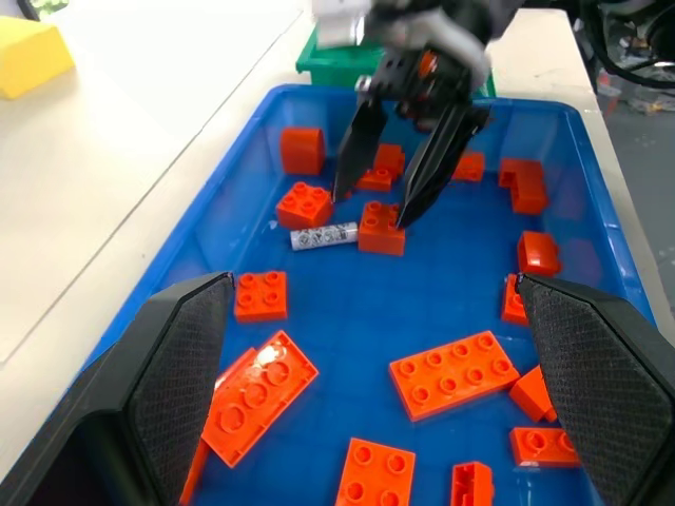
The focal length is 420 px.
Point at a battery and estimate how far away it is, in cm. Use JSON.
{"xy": [324, 237], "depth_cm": 27.1}
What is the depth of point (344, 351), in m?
0.227
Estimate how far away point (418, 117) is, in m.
0.243
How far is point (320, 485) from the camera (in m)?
0.183
